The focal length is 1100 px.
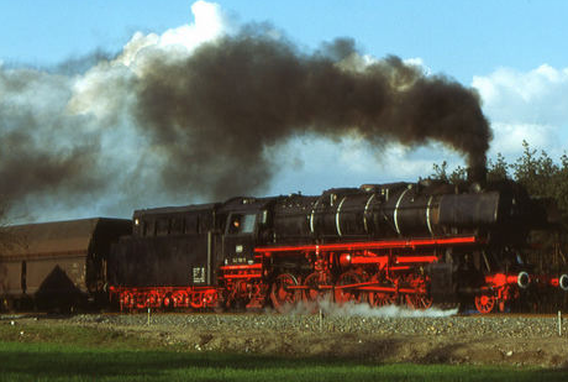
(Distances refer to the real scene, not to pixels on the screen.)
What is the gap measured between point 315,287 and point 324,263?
0.96m

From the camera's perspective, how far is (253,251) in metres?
43.6

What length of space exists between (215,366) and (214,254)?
21.9 meters

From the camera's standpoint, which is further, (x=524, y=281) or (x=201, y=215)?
(x=201, y=215)

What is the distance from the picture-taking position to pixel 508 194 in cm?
3607

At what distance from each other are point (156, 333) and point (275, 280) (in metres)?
12.2

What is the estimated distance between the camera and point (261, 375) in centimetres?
2135

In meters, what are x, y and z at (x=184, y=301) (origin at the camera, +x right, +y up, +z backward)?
(-4.27, -4.72, -47.30)

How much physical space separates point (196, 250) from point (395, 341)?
67.2 ft

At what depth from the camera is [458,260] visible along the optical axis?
36.7 m

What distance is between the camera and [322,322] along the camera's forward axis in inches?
1361

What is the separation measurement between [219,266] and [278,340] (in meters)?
16.7

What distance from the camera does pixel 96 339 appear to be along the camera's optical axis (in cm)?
3273

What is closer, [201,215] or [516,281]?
[516,281]

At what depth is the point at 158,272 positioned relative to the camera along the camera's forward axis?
47503mm

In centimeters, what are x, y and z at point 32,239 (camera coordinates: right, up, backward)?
(-1271, -244, -5544)

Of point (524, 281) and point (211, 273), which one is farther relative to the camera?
point (211, 273)

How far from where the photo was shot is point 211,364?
79.3 feet

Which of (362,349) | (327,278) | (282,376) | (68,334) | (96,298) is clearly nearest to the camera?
(282,376)

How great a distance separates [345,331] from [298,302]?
11.4 meters

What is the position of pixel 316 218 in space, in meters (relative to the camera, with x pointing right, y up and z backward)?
(1.22, -1.02, -41.34)

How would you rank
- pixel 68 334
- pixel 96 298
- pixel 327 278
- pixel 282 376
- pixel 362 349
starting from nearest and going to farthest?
pixel 282 376 < pixel 362 349 < pixel 68 334 < pixel 327 278 < pixel 96 298

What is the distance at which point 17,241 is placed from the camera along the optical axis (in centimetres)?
5634
